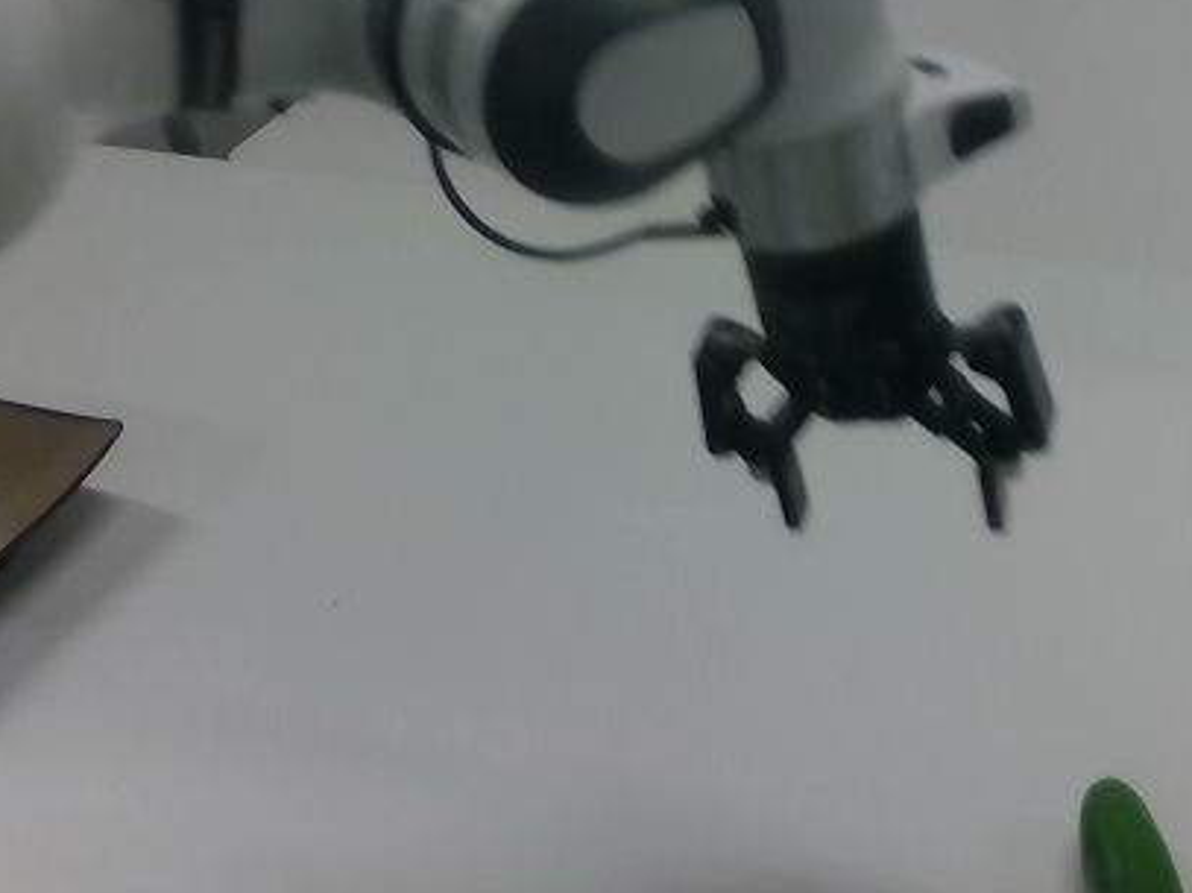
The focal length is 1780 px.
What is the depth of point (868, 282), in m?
0.692
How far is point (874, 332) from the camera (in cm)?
70.3
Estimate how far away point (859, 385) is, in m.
0.746
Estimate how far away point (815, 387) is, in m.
0.744
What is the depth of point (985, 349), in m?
0.716
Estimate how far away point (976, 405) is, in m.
0.758
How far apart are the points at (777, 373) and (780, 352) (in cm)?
1.1
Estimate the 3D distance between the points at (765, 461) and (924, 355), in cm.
9.6
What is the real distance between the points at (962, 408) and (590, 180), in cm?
22.4
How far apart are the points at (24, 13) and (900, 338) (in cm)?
37.0
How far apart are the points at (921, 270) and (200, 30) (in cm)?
29.2
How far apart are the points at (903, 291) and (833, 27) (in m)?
0.120
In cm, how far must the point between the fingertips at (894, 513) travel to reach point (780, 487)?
5.3
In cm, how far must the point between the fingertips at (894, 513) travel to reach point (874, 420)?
6.2
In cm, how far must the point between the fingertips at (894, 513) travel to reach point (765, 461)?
6.5
